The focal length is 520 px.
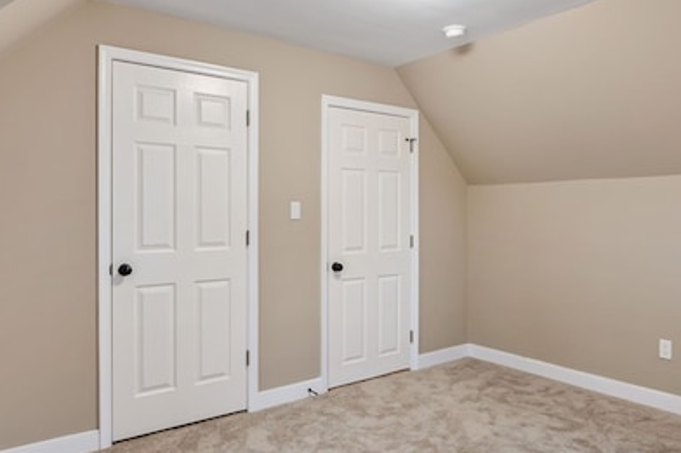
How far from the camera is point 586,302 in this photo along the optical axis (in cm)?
367

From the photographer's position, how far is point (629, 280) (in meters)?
3.43

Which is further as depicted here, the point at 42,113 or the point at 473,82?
the point at 473,82

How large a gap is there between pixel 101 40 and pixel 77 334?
5.10 ft

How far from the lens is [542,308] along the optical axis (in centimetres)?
397

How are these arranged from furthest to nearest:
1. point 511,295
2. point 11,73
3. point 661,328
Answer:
point 511,295 > point 661,328 > point 11,73

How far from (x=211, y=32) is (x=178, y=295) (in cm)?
160

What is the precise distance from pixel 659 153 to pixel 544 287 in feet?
4.26

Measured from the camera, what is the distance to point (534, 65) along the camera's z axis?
324 centimetres

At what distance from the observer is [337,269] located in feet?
12.3

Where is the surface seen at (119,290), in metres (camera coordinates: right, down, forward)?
(-1.20, 0.36, 2.94)

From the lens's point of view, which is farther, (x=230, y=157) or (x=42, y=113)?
(x=230, y=157)

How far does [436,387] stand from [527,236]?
1404 millimetres

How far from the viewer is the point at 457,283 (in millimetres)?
4507

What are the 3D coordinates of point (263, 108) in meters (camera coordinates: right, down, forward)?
(-0.49, -0.76, 3.44)

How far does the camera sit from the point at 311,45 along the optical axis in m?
3.58

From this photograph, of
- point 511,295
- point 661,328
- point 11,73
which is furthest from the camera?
point 511,295

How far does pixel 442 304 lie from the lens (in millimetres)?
4385

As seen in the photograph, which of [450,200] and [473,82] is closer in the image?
[473,82]

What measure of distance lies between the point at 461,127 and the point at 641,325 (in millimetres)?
1944

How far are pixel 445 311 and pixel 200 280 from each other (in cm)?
217

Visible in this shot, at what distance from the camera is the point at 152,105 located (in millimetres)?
3047

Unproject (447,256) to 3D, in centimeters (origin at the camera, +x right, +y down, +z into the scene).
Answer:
(93, 26, 444)
